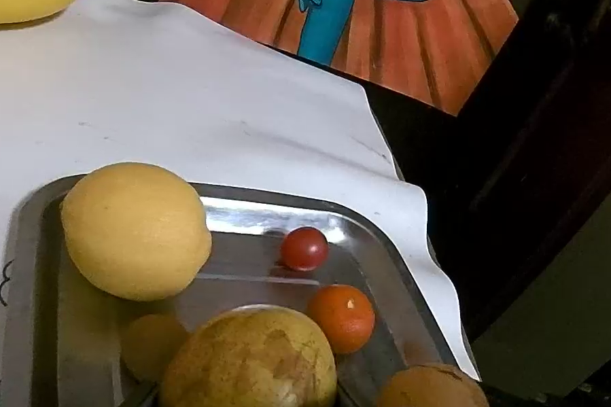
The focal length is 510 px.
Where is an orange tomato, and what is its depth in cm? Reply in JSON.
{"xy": [340, 309], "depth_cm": 22.4}
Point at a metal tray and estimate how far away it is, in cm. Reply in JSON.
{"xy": [61, 340], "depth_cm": 19.2}
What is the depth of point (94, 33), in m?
0.400
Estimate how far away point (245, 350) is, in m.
0.128
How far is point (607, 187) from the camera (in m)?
0.659
